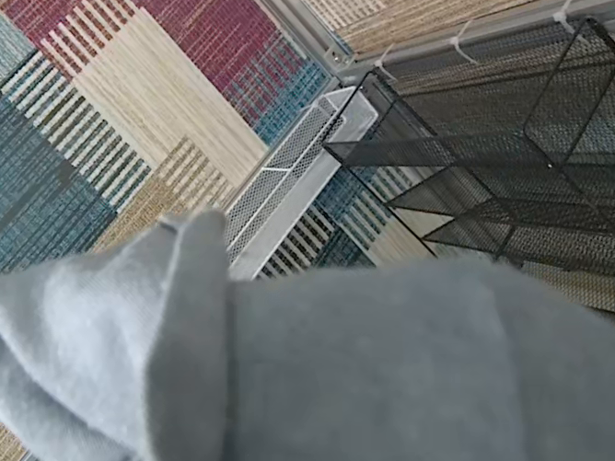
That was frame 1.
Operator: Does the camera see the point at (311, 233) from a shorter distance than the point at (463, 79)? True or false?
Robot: false
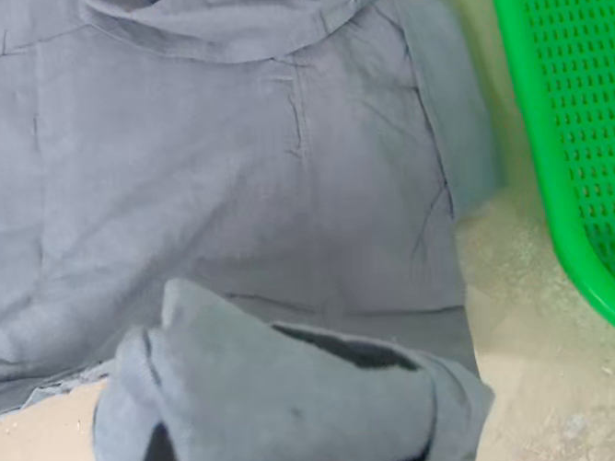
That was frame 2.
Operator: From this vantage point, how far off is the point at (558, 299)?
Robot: approximately 437 millimeters
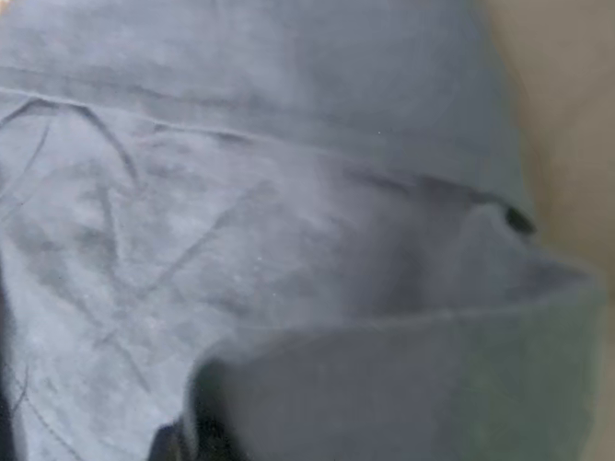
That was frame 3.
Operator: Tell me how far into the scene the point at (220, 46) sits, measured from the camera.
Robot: approximately 148 millimeters
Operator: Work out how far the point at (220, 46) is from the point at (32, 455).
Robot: approximately 118 millimeters
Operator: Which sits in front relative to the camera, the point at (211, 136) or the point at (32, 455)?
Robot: the point at (211, 136)
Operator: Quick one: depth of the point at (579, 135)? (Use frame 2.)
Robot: approximately 449 millimeters
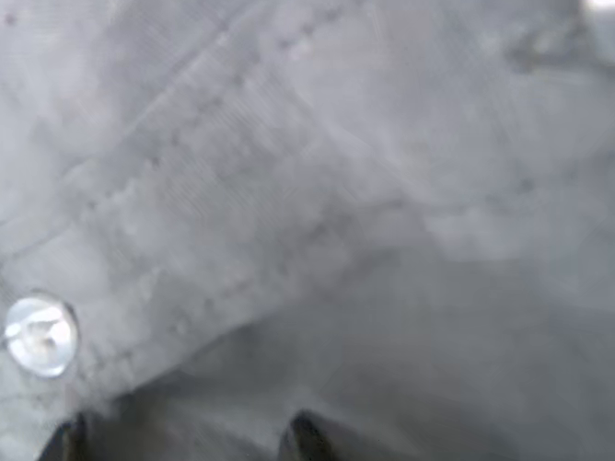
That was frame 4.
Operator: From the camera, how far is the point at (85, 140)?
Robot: approximately 88 millimeters
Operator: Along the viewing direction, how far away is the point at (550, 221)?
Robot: approximately 72 millimeters
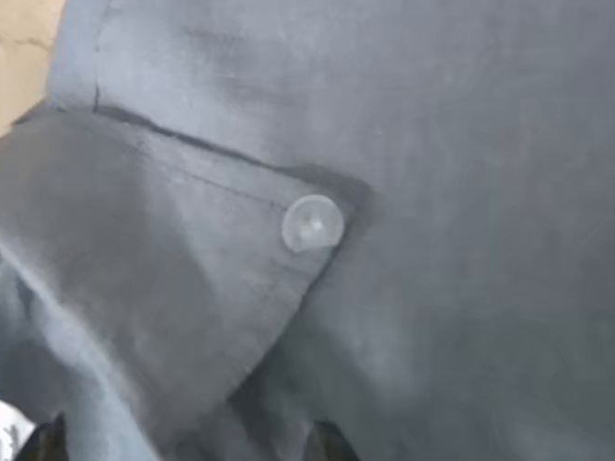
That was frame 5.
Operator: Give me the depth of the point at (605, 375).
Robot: approximately 111 millimeters
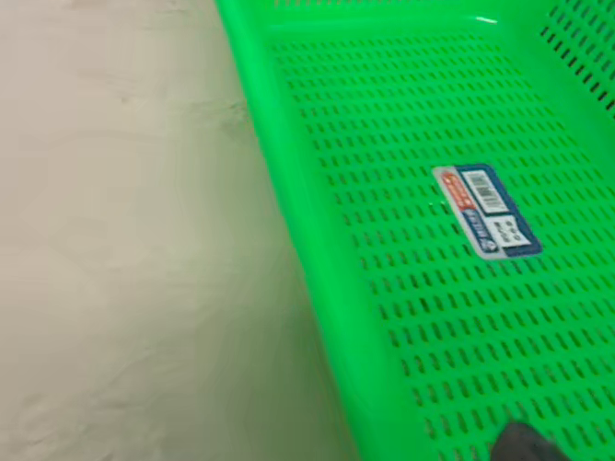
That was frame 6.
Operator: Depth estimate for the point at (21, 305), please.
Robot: approximately 260 millimeters
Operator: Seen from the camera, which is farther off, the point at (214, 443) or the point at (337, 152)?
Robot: the point at (337, 152)
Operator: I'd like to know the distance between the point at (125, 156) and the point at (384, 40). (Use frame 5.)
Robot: approximately 68 millimeters
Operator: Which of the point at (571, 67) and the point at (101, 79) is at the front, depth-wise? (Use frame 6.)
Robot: the point at (101, 79)
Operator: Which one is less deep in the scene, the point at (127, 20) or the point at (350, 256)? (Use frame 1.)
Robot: the point at (127, 20)
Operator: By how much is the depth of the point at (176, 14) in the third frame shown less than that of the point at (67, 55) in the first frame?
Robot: 576 millimeters
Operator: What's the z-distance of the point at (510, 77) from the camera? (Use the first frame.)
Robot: approximately 658 millimeters
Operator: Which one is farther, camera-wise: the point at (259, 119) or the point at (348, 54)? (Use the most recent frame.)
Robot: the point at (348, 54)
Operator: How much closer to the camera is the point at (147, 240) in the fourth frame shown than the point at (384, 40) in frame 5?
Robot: 38 millimeters
